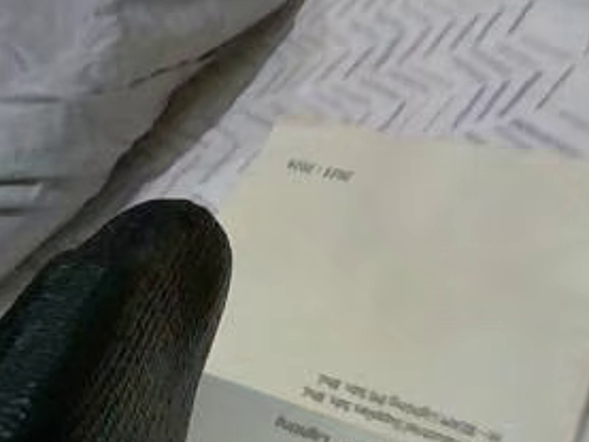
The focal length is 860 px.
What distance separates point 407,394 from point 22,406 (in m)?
0.285

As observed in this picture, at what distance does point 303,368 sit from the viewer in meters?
0.366

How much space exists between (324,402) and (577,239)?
0.404 feet

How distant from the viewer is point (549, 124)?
1.312 feet

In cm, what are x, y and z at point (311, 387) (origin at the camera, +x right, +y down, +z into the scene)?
(0.8, 6.8, 35.8)

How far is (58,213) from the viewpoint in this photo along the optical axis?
1.538 feet

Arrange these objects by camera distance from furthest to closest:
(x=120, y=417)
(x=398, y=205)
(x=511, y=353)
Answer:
1. (x=398, y=205)
2. (x=511, y=353)
3. (x=120, y=417)

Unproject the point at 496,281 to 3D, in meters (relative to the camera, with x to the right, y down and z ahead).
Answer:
(0.084, 0.025, 0.352)

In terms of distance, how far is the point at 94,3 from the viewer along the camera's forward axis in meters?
0.546

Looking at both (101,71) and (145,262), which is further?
(101,71)

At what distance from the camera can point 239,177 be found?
0.467 meters

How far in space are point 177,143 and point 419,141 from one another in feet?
0.501

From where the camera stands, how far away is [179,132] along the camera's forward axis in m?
0.516

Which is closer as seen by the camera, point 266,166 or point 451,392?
point 451,392

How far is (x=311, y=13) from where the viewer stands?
567mm

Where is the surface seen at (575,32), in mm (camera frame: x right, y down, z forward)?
(149, -100, 438)

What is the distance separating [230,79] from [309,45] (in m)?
0.053

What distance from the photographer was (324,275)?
39.4cm

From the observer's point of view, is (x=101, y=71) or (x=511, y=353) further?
(x=101, y=71)

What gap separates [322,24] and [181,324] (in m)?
0.479

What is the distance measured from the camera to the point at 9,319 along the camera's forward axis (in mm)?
75

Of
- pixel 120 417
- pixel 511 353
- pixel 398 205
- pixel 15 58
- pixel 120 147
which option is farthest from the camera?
pixel 15 58

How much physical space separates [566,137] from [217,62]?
0.795 feet
